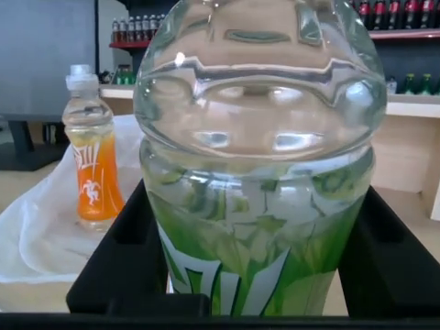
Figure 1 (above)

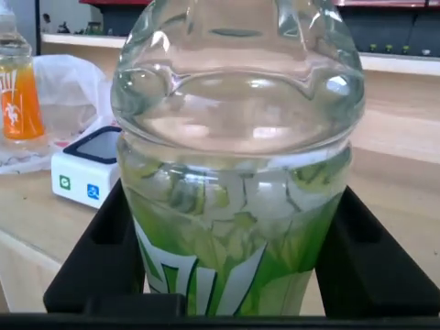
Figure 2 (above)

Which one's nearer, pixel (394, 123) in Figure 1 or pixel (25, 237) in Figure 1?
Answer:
pixel (25, 237) in Figure 1
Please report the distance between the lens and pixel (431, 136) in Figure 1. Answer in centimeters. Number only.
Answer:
50.6
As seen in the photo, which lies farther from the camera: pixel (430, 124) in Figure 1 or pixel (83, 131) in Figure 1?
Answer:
pixel (430, 124) in Figure 1
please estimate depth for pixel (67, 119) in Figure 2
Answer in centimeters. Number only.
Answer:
63.6
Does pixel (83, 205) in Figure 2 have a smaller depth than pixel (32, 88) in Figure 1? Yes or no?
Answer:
yes
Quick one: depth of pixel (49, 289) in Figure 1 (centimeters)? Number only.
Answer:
33.6
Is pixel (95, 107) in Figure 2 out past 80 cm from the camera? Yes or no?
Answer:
no
